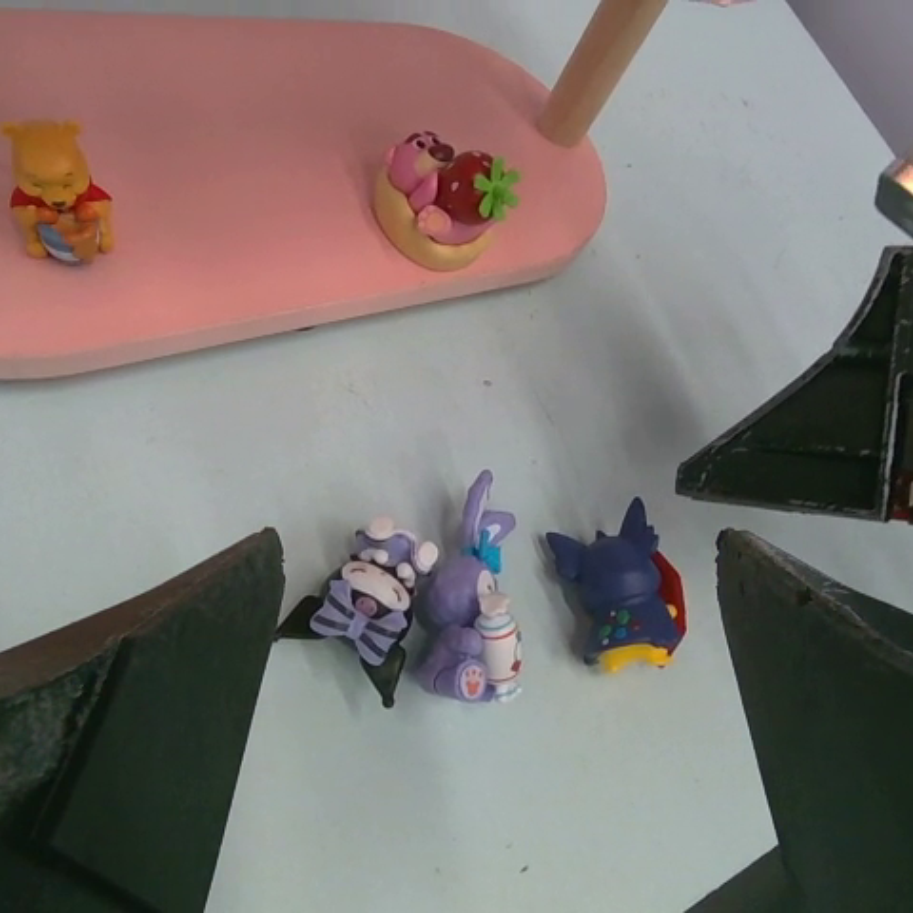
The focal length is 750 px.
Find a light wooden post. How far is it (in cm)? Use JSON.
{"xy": [598, 65], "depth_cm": 39.6}
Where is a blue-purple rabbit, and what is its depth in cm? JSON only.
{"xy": [470, 617], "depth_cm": 28.1}
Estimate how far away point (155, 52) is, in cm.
34.0
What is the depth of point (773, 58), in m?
0.68
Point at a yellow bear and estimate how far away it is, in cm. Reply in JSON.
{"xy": [56, 185], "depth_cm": 25.3}
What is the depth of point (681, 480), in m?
0.31
